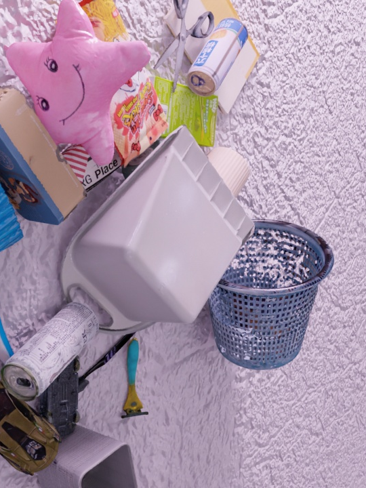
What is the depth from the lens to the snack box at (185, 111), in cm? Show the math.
Edge pixels: (155, 76), (212, 147)
True size parallel to the image plane ≈ 14.2 cm
Size in the image = √((212 − 155)² + (147 − 76)²) = 91 px
Focal length ≈ 620 px
Depth = focal length × true size ÷ size in the image = 620 × 14.2 ÷ 91 = 96.7 cm
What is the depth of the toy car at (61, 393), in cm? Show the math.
Edge pixels: (68, 365), (64, 438)
True size parallel to the image plane ≈ 10.0 cm
Size in the image = √((68 − 64)² + (438 − 365)²) = 73 px
Depth = focal length × true size ÷ size in the image = 620 × 10.0 ÷ 73 = 84.9 cm
